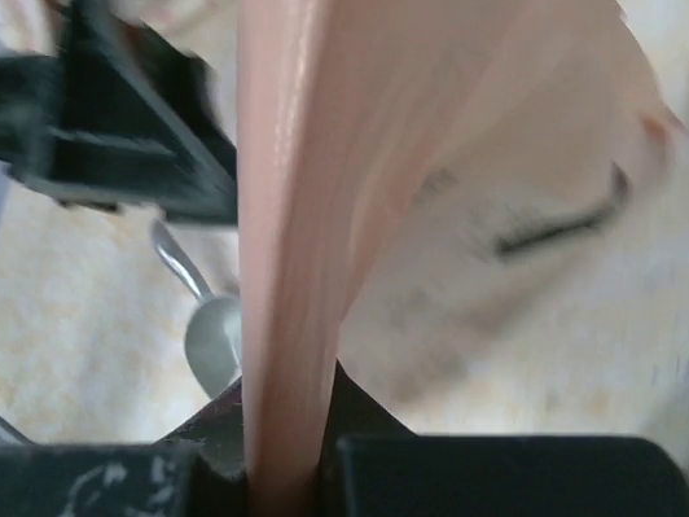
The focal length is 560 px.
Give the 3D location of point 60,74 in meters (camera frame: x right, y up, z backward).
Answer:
(-0.117, 0.076, -0.224)

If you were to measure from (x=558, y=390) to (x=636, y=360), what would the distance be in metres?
0.051

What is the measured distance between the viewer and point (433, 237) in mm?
428

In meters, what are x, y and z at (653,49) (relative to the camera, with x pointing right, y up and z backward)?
(0.202, 0.137, -0.376)

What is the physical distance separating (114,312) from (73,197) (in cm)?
36.5

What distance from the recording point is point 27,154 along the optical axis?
0.737 feet

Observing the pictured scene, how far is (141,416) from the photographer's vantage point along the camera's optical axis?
536 millimetres

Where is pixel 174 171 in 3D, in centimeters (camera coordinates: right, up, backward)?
(-7.1, 3.6, -23.1)

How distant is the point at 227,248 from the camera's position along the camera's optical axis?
1.687 ft

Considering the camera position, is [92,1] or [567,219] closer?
[92,1]

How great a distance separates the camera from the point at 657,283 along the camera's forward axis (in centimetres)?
36.1

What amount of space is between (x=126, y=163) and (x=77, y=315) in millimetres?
424

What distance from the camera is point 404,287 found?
433 mm

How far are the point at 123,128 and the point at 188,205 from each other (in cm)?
4.2

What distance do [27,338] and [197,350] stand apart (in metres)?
0.282

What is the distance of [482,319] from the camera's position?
405 mm

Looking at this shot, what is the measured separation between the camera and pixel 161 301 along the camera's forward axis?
1.772 feet

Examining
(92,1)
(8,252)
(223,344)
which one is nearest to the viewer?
(92,1)

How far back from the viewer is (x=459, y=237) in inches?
16.50

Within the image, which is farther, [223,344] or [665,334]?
[223,344]

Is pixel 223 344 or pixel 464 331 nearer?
pixel 464 331

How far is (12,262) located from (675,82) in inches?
26.99

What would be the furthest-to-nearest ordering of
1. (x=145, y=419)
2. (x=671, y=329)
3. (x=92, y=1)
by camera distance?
1. (x=145, y=419)
2. (x=671, y=329)
3. (x=92, y=1)
